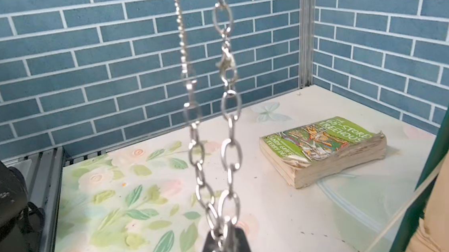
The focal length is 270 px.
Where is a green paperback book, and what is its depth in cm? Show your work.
Pixel: (312, 151)
Opposite edges: (273, 164), (378, 132)
Size in the image = sqrt((378 - 273)^2 + (164 - 132)^2) = 110 px
Real size ≈ 21.5 cm
Depth = focal length * real size / size in the image = 270 * 21.5 / 110 = 52.8 cm
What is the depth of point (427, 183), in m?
0.26
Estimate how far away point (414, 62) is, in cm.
58.6
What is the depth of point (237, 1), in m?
0.72
